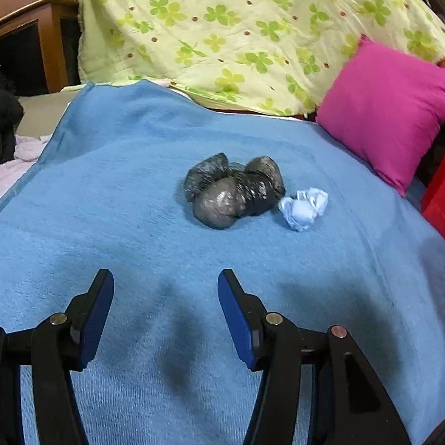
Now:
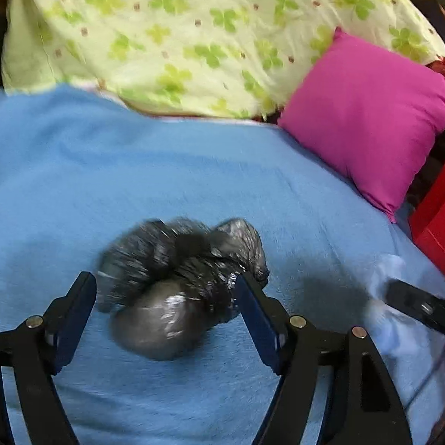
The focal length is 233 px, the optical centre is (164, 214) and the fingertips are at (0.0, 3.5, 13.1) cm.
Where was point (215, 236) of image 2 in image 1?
[252, 164]
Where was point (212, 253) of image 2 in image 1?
[250, 170]
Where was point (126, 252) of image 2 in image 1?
[203, 168]
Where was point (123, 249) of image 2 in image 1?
[202, 168]
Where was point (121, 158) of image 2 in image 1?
[191, 134]
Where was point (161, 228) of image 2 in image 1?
[223, 158]
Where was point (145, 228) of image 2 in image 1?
[214, 158]
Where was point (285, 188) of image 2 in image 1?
[308, 159]
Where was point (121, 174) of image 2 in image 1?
[193, 144]
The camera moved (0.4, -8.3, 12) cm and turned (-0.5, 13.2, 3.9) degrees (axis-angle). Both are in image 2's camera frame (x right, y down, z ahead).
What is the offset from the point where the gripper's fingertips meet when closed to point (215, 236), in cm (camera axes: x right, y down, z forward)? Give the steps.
In image 1: (252, 164)
Lens distortion: too large to triangulate
Depth ~ 14.9 cm
Right of the camera = (x - centre x) * depth / focal length = (215 - 164) * 14.9 / 233 = 3.3 cm
Down from the camera = (y - centre y) * depth / focal length = (236 - 214) * 14.9 / 233 = 1.4 cm
From the fingertips = (right, down, depth) - fingertips = (3.3, 1.4, 14.9) - (0.0, 3.5, 13.1) = (3.3, -2.1, 1.8) cm
Between the fingers? no
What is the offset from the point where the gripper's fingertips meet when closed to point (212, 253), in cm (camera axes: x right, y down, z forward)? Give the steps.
In image 1: (250, 170)
Lens distortion: too large to triangulate
Depth ~ 14.1 cm
Right of the camera = (x - centre x) * depth / focal length = (212 - 164) * 14.1 / 233 = 2.9 cm
Down from the camera = (y - centre y) * depth / focal length = (253 - 214) * 14.1 / 233 = 2.4 cm
From the fingertips = (right, down, depth) - fingertips = (2.9, 2.4, 14.1) - (0.0, 3.5, 13.1) = (2.9, -1.1, 1.0) cm
Between the fingers? maybe
